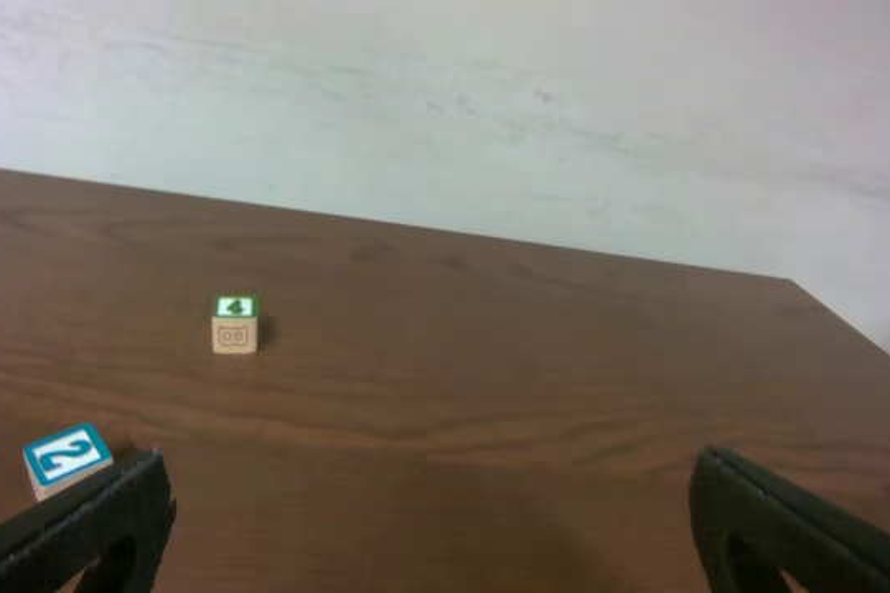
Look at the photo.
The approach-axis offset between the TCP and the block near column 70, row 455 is 5 inches.
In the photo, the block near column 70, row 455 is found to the left of the gripper.
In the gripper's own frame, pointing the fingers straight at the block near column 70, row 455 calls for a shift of 6 inches left and 4 inches down.
